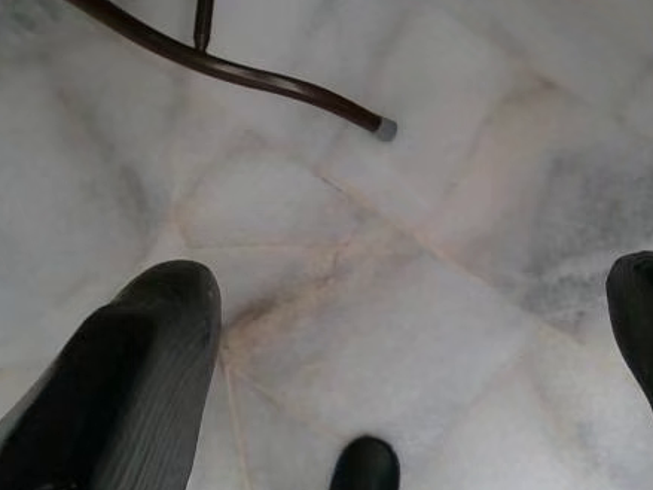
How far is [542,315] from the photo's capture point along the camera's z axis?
651mm

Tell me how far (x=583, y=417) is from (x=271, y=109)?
0.502 m

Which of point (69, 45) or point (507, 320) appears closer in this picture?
point (507, 320)

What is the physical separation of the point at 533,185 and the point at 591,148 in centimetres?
8.5

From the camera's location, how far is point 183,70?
78.2cm

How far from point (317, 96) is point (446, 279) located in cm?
24.6

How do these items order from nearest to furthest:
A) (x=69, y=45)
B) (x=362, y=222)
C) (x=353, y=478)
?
(x=353, y=478)
(x=362, y=222)
(x=69, y=45)

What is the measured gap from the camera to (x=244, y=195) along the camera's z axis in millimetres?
724

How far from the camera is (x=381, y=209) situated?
27.56 inches

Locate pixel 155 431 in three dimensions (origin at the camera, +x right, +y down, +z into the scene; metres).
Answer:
(-0.020, 0.021, 0.070)

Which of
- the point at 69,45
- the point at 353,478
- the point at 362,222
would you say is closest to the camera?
the point at 353,478

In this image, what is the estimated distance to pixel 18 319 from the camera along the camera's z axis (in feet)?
2.403

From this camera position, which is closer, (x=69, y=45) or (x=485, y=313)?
(x=485, y=313)

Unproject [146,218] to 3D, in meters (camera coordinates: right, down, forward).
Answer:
(-0.217, -0.032, 0.736)

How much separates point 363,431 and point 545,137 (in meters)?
0.398

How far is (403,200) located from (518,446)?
11.59 inches

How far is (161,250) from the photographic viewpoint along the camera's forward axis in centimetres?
72.1

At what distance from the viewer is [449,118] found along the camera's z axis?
72.2 cm

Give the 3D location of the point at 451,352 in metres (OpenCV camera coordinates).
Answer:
(0.136, 0.117, 0.651)

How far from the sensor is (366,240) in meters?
0.692

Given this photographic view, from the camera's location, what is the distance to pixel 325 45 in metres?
0.767

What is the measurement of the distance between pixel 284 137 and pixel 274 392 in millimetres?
301
